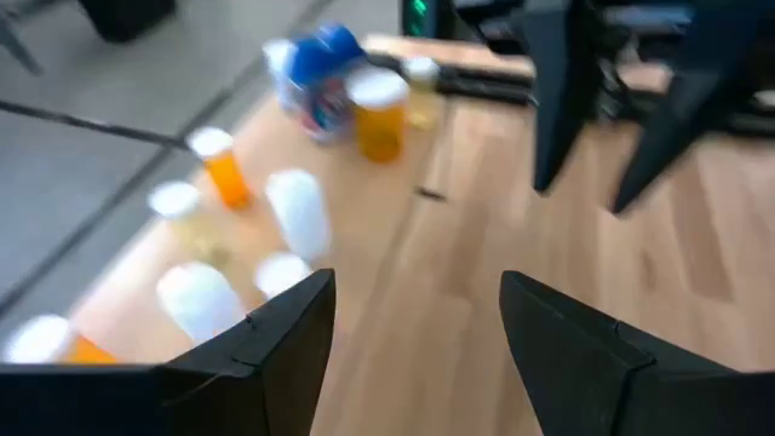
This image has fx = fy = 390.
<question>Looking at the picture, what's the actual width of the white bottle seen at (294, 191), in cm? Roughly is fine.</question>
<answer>Approx. 3 cm.</answer>
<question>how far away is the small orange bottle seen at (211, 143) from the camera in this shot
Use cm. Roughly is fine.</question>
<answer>Approx. 29 cm.</answer>
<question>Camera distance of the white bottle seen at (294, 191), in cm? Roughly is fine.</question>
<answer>Approx. 25 cm.</answer>
